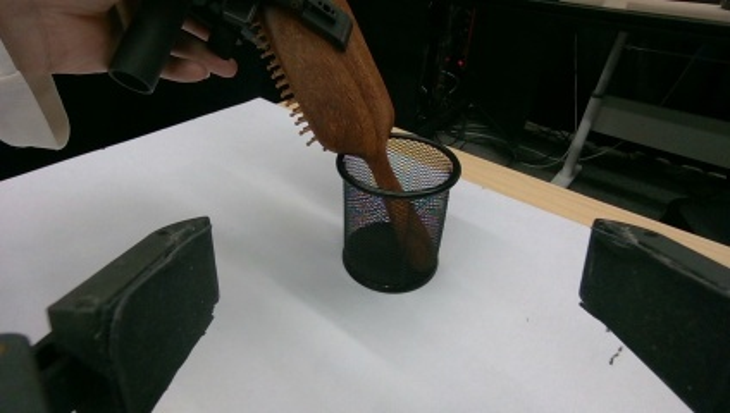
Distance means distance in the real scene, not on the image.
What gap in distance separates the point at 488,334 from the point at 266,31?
10.34 inches

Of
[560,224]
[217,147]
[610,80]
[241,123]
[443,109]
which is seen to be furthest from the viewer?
[443,109]

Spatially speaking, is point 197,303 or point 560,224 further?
point 560,224

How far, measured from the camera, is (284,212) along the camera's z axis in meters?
0.376

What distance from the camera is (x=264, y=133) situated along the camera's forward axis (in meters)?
0.515

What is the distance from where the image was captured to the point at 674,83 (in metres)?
1.454

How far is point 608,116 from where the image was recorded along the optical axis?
1455mm

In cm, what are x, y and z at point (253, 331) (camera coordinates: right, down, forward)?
(-7.8, 8.9, 26.5)

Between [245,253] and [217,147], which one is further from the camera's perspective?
[217,147]

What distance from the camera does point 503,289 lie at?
0.302 meters

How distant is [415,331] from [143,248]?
0.760 feet

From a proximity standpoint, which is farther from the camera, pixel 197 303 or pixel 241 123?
pixel 241 123

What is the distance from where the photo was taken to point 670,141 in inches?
54.89

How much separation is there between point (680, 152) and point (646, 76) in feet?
1.210

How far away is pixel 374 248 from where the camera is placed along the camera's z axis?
0.277m

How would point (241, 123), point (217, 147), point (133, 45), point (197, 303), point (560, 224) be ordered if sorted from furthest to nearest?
point (241, 123) → point (217, 147) → point (560, 224) → point (133, 45) → point (197, 303)

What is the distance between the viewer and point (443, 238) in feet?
1.155

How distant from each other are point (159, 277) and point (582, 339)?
29.2 cm

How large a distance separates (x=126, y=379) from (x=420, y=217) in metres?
0.215

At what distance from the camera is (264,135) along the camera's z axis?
1.681 ft

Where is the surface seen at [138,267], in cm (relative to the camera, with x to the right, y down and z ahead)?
(-3.7, 1.0, 6.1)

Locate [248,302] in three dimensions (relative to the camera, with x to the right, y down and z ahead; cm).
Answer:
(-8.8, 7.4, 28.6)

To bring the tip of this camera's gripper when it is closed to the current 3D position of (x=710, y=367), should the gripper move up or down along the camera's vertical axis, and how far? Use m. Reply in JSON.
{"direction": "down", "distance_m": 0.019}

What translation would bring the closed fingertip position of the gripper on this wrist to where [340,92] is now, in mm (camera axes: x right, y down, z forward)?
(-26, -86, 150)

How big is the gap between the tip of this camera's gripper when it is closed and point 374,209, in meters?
0.139

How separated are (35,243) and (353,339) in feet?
0.976

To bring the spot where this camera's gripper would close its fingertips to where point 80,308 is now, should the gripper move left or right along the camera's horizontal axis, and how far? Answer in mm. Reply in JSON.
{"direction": "left", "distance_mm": 47}
